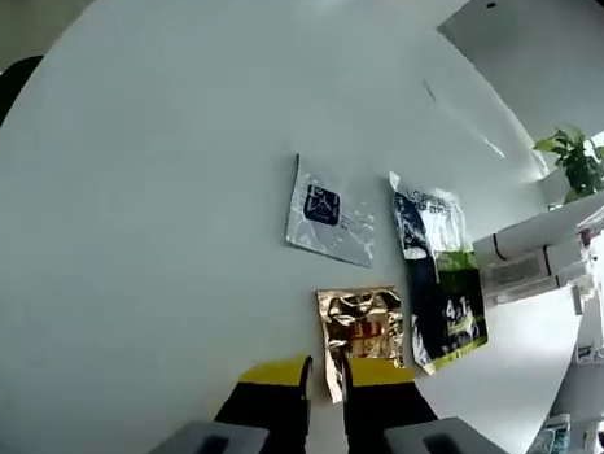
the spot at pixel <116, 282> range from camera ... 102 mm
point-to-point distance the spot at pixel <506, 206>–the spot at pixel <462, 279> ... 262 mm
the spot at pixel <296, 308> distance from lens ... 141 mm
